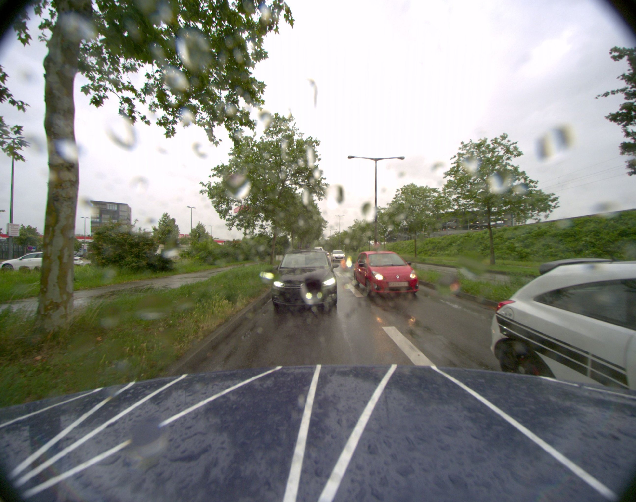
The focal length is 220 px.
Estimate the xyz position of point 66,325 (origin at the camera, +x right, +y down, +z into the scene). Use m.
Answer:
(-3.68, 1.04, 3.24)

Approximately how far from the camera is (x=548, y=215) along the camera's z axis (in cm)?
1738

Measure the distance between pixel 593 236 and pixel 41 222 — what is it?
127 ft

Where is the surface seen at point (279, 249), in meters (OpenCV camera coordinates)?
(-9.73, -0.87, 55.12)

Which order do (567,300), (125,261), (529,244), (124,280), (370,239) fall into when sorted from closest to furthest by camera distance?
(567,300), (124,280), (125,261), (529,244), (370,239)

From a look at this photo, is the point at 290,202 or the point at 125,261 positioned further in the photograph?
the point at 290,202

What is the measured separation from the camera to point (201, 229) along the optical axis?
1357 inches

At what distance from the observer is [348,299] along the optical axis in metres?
7.48

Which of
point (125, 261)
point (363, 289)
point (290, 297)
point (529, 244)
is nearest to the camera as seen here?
point (290, 297)

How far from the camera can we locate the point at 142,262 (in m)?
14.0

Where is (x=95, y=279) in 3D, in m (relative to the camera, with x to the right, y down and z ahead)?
(-11.42, 1.33, 11.42)

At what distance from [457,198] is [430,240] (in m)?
44.7

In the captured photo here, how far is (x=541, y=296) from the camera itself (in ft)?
7.17

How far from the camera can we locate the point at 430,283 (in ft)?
30.0

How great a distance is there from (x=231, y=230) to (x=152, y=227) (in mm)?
15750

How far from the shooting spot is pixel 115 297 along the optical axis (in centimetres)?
582

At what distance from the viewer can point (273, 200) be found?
14025mm

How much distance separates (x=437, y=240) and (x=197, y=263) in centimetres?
5396

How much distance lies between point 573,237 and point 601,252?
5.32m

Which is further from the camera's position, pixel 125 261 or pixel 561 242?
pixel 561 242

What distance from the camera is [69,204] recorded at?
3.18 metres

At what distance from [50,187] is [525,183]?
2152 cm

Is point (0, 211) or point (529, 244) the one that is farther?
point (529, 244)
